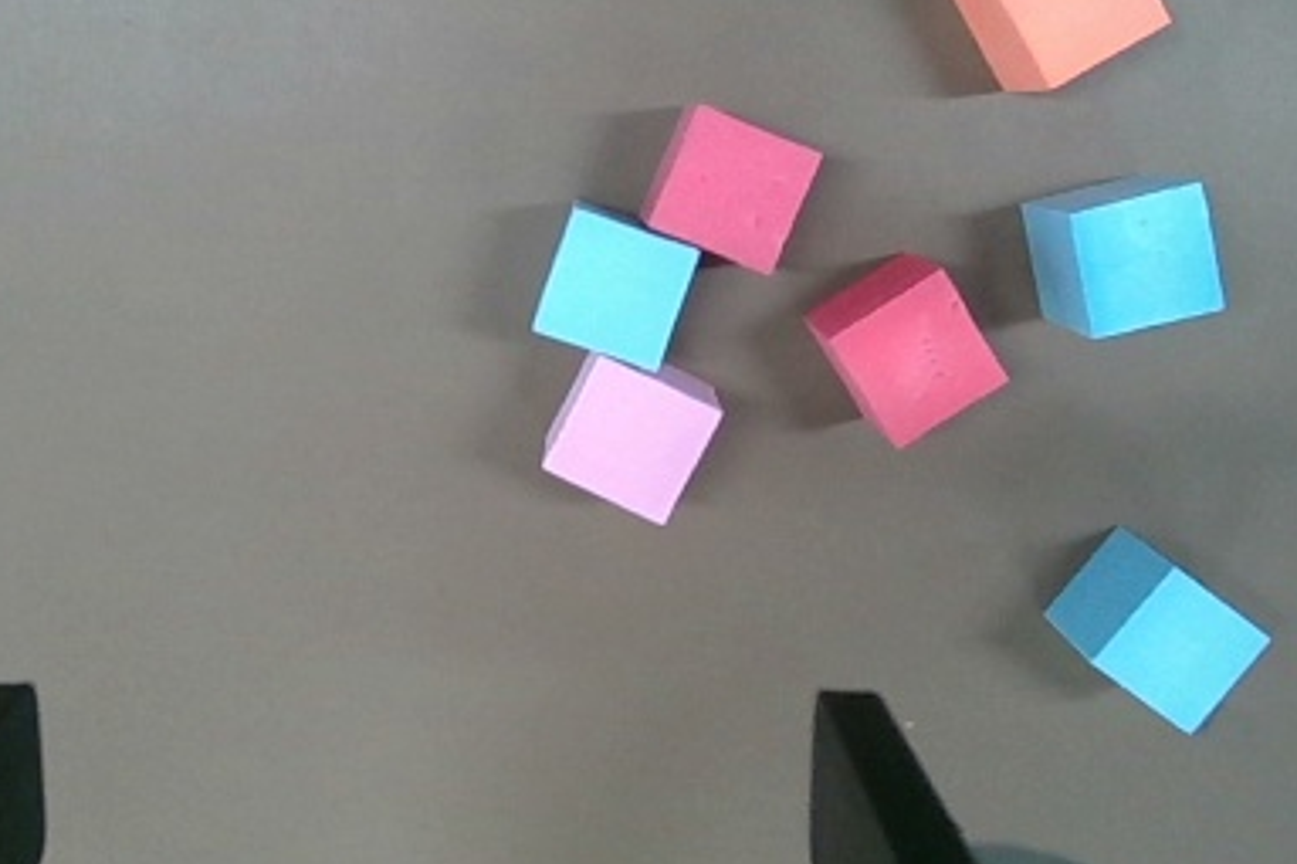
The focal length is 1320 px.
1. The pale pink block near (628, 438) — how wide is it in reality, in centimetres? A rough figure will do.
roughly 7 centimetres
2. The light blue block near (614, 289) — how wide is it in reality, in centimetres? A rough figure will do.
roughly 6 centimetres
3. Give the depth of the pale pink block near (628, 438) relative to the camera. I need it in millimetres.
Maybe 602 millimetres.
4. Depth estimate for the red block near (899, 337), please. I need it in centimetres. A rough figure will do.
Somewhere near 59 centimetres.
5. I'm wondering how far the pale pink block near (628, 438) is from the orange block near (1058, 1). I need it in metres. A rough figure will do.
Around 0.27 metres.
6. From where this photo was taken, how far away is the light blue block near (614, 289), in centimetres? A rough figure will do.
The depth is 59 centimetres.
